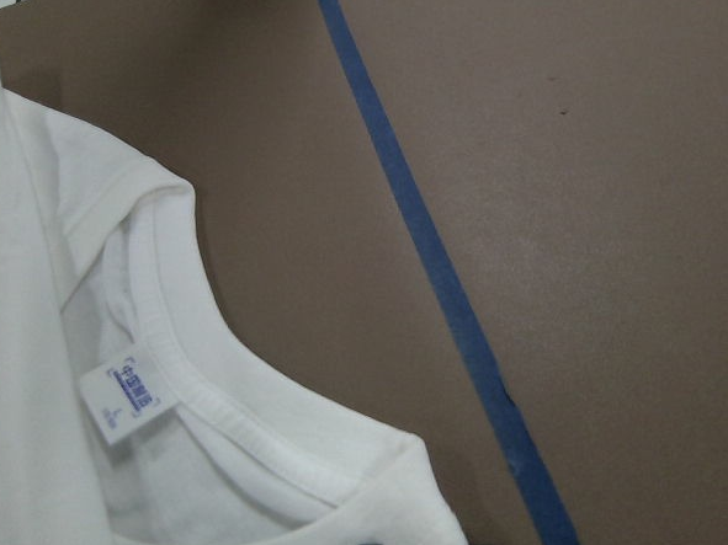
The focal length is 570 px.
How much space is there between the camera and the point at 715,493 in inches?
6.10

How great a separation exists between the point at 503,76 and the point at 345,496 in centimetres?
18.8

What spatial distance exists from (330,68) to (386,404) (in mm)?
169

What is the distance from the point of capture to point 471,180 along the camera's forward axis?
22.6 cm

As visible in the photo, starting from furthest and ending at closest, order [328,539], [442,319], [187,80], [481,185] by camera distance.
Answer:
[187,80]
[481,185]
[442,319]
[328,539]

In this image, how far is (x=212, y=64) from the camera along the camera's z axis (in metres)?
0.290

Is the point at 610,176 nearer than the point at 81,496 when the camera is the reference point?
No

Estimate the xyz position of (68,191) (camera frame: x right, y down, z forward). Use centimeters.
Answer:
(-13.1, -3.6, 25.6)

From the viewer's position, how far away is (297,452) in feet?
0.588

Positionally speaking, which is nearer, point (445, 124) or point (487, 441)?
point (487, 441)

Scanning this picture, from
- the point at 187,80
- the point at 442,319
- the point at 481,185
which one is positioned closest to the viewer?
the point at 442,319

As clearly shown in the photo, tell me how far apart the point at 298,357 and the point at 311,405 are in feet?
0.061

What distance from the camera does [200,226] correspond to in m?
0.236

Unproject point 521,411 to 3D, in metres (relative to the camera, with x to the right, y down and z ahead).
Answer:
(0.049, 0.043, 0.175)

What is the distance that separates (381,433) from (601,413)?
0.221 feet

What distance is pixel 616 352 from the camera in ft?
0.591

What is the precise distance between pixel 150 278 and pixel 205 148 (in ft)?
0.230

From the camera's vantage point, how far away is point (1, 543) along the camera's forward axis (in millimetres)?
168

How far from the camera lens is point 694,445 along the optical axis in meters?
0.162

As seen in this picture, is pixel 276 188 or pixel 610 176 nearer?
pixel 610 176

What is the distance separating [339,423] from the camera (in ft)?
0.597

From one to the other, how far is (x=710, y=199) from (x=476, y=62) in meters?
0.117

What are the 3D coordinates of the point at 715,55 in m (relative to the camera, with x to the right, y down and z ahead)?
(0.150, -0.093, 0.239)
